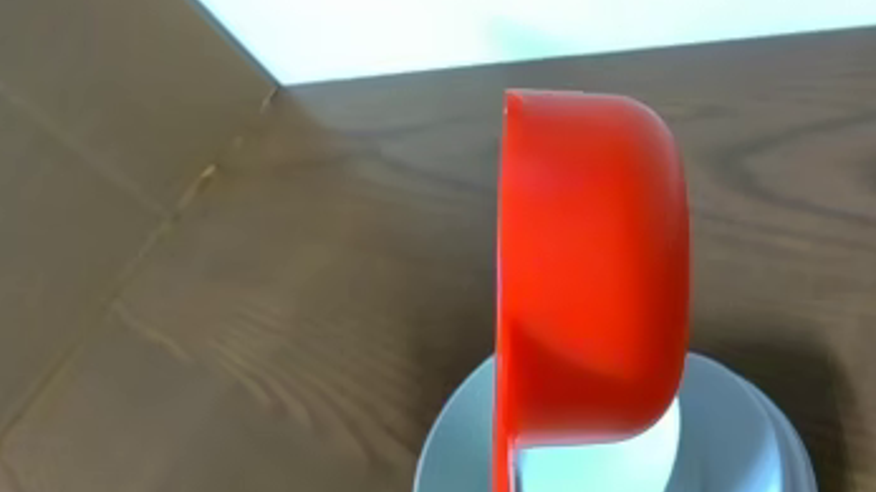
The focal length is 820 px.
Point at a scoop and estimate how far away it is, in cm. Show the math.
Pixel: (589, 182)
Opposite edges: (497, 321), (684, 326)
Size in pixels = √((684 - 497)² + (326 - 321)²) = 187 px
Actual size ≈ 2.4 cm
Depth = focal length · actual size / size in pixels = 820 · 2.4 / 187 = 10.5 cm
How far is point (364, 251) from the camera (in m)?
0.671
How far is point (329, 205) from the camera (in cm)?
76.4
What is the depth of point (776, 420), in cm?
32.8
